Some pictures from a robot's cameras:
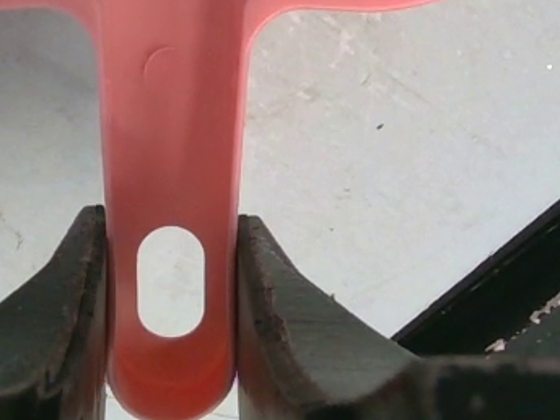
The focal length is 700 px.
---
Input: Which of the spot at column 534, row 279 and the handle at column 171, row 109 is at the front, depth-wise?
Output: The handle at column 171, row 109
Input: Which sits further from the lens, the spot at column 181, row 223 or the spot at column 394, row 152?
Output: The spot at column 394, row 152
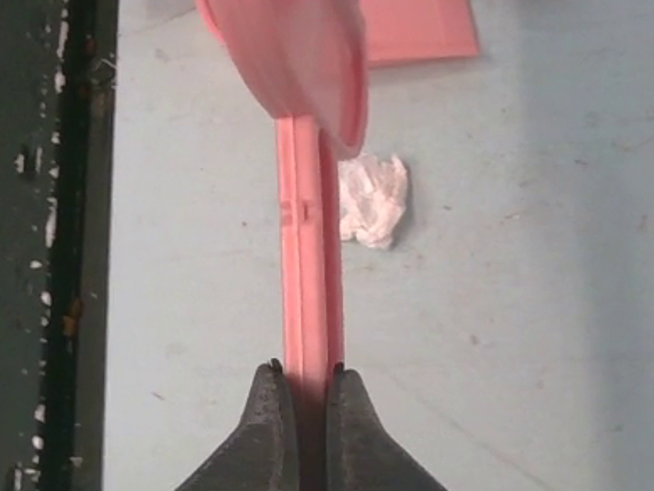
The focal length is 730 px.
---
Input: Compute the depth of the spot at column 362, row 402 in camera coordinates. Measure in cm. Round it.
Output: 12 centimetres
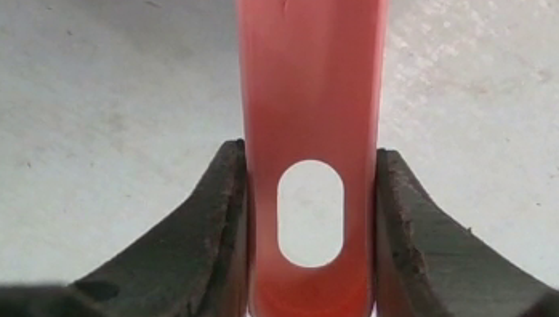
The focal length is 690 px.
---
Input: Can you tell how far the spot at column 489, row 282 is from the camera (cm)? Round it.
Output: 8 centimetres
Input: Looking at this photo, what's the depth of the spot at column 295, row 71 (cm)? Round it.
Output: 12 centimetres
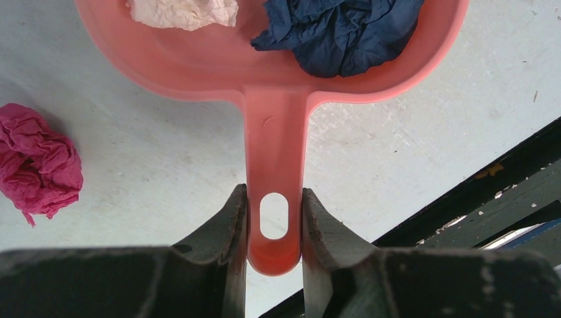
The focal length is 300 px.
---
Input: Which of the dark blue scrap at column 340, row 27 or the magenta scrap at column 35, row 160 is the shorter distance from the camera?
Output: The dark blue scrap
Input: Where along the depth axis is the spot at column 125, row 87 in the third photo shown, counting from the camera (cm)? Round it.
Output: 18 centimetres
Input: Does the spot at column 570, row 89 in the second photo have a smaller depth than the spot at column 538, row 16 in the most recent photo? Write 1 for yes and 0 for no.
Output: 0
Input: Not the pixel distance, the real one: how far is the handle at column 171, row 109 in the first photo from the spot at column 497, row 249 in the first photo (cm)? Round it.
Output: 12 centimetres
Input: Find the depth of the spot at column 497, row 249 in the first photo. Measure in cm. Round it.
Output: 21 centimetres
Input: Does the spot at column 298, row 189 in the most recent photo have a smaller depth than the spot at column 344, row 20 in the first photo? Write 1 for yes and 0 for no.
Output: 1
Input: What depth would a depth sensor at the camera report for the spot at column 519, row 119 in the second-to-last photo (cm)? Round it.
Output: 17 centimetres
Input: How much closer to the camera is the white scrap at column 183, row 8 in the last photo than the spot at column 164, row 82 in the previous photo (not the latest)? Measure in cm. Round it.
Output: 5 centimetres
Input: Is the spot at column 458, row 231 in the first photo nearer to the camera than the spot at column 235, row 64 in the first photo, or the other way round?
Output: The spot at column 235, row 64 in the first photo
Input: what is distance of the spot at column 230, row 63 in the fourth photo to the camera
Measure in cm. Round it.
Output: 14 centimetres
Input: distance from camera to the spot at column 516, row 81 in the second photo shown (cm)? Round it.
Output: 34 centimetres
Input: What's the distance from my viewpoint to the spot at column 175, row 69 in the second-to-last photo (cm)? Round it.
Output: 17 centimetres
